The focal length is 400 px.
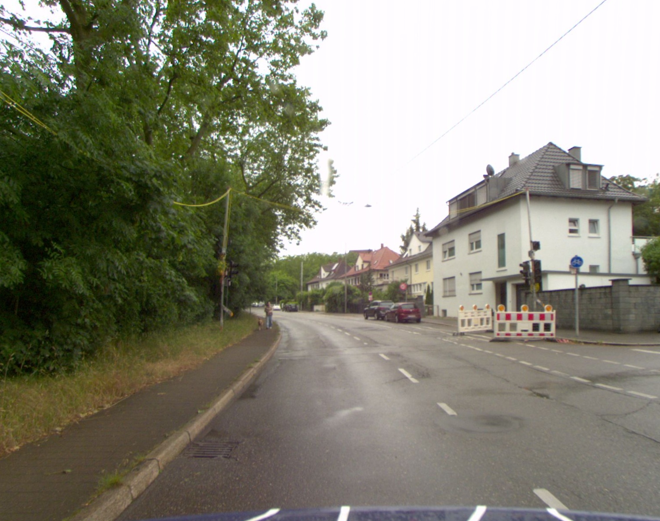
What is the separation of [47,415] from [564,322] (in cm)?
1808

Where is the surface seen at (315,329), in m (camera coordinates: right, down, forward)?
(-0.84, 4.19, 23.84)

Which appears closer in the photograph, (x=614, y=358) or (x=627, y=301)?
(x=614, y=358)

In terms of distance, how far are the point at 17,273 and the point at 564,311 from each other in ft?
59.5

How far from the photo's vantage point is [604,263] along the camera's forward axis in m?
24.3

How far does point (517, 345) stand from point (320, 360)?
6984mm

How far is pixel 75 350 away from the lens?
7.52 meters

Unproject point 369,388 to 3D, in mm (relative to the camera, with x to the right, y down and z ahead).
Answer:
(762, 2451, 7437)

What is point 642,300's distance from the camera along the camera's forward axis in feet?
45.0

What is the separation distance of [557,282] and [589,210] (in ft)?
25.0

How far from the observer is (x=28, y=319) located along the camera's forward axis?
23.1ft

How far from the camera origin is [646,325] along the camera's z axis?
1358 cm

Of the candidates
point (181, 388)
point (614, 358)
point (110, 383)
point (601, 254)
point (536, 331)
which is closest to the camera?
point (110, 383)

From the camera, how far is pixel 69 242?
240 inches

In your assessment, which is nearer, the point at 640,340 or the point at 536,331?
the point at 640,340

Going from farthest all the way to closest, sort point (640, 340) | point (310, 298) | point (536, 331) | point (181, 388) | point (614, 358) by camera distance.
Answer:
point (310, 298), point (536, 331), point (640, 340), point (614, 358), point (181, 388)

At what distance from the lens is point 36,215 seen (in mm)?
6286

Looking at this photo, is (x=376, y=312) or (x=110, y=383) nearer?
(x=110, y=383)

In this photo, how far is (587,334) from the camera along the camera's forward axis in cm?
1459

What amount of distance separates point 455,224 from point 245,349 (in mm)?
23373

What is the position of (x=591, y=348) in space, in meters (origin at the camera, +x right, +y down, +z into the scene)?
(8.32, 2.78, 12.15)

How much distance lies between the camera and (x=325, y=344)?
15.7 m

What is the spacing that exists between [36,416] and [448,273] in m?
31.4
